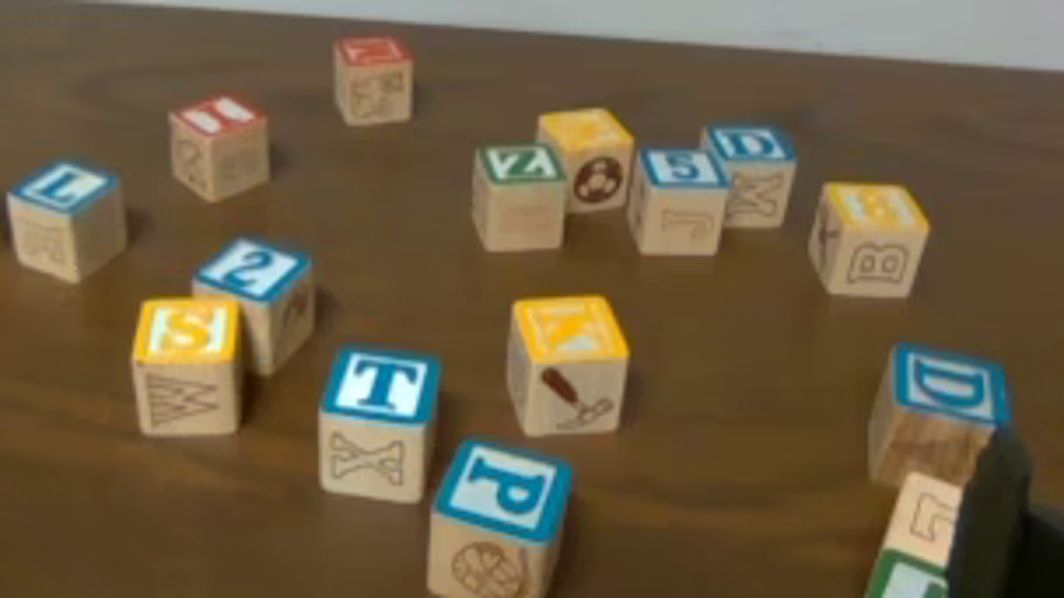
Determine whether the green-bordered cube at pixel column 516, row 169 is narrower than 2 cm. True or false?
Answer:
false
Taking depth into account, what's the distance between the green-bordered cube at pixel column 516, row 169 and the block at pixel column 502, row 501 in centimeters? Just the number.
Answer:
16.7
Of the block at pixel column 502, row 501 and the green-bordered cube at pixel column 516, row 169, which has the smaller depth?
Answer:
block
